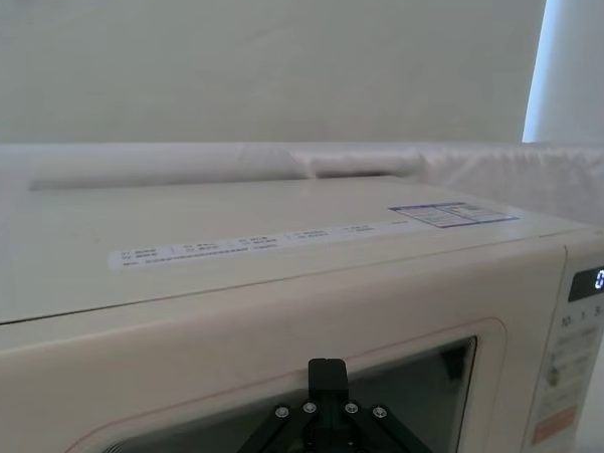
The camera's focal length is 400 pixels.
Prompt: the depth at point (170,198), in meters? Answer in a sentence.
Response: From where the picture was taken, point (170,198) is about 0.371 meters away.

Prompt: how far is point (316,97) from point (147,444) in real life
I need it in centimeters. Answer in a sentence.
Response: The vector from point (147,444) to point (316,97) has a length of 53.3 centimeters.

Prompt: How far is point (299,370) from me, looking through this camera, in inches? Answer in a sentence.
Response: Along the camera's viewing axis, point (299,370) is 7.4 inches out.

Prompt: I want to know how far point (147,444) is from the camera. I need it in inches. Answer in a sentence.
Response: From the lens, point (147,444) is about 6.5 inches away.

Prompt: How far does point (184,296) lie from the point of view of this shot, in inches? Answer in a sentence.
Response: From the lens, point (184,296) is about 6.9 inches away.

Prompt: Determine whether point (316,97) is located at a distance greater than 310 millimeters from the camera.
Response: yep

